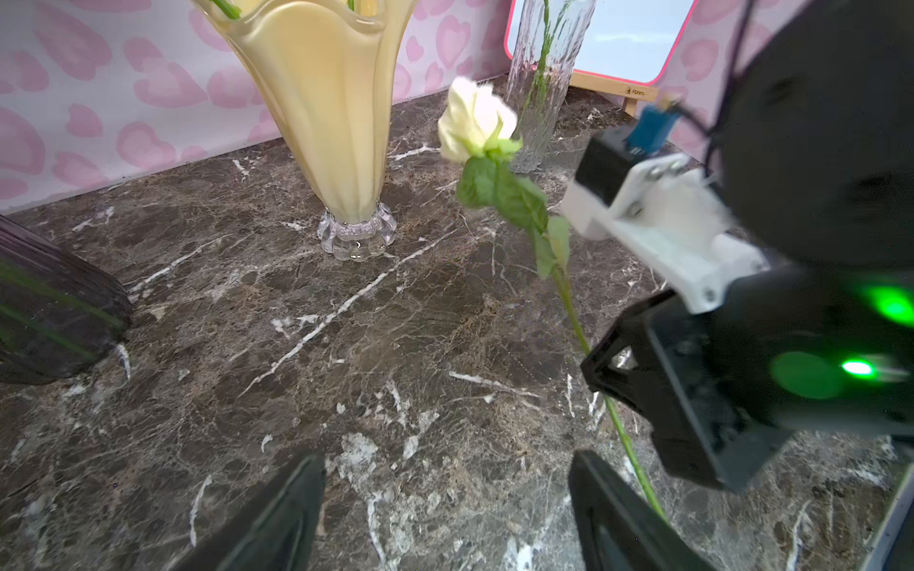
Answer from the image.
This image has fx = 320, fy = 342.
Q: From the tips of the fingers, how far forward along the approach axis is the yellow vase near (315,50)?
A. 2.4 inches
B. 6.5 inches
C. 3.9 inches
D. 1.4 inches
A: B.
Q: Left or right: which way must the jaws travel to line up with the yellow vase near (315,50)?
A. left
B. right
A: A.
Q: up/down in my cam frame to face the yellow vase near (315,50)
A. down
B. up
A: B.
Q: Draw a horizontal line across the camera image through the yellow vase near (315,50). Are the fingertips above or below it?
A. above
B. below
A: B.
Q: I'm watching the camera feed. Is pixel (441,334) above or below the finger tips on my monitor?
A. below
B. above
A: B.
